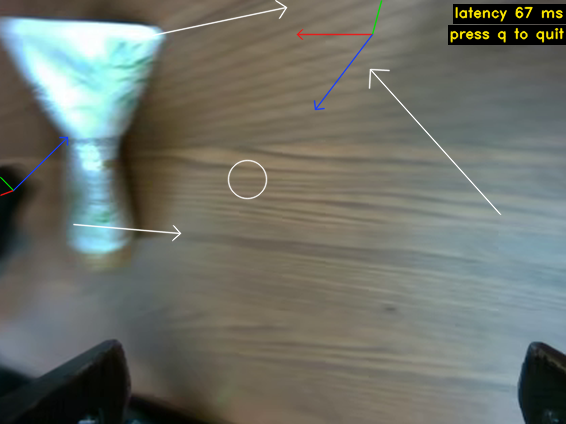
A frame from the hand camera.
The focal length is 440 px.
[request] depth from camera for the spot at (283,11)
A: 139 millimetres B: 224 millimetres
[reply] B: 224 millimetres
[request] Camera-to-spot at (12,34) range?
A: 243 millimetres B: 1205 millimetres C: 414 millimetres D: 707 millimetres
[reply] A: 243 millimetres
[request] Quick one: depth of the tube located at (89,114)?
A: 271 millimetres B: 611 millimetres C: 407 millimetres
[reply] A: 271 millimetres
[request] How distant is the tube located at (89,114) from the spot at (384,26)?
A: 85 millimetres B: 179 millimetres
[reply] B: 179 millimetres
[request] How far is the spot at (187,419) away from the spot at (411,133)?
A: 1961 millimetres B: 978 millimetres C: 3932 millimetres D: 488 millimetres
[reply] D: 488 millimetres
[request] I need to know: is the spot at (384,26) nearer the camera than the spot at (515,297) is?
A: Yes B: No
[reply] A: Yes
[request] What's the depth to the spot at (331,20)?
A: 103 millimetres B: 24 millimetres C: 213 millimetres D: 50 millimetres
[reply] C: 213 millimetres
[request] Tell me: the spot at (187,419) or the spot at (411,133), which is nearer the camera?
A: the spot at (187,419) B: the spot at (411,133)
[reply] B: the spot at (411,133)
